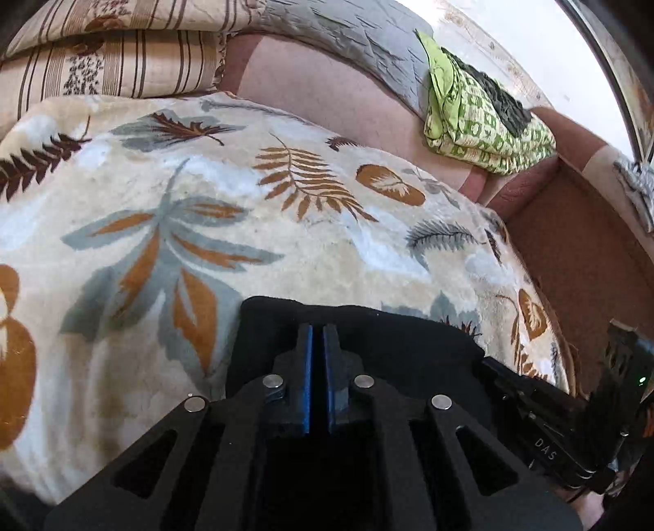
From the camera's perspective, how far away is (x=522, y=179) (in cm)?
53.9

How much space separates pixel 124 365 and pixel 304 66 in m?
0.605

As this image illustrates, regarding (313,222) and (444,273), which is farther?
(444,273)

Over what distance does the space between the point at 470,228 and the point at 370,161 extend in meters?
0.232

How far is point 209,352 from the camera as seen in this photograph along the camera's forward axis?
0.112 meters

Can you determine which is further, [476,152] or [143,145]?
[476,152]

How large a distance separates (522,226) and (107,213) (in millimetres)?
940

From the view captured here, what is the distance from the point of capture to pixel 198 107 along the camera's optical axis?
0.292 m

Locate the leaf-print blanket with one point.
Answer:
[245, 229]

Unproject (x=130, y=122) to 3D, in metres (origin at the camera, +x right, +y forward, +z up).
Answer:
(-0.212, 0.196, 0.167)

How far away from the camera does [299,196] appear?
0.773 feet

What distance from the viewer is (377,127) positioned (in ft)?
1.665

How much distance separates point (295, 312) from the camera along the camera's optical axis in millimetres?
133

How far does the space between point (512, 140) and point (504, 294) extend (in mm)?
485

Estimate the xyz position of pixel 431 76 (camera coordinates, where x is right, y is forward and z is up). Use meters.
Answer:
(0.268, 0.403, 0.435)

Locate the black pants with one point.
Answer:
(368, 339)

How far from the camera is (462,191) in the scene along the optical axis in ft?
1.958

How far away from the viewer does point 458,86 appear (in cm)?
39.7

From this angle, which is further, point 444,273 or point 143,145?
point 444,273
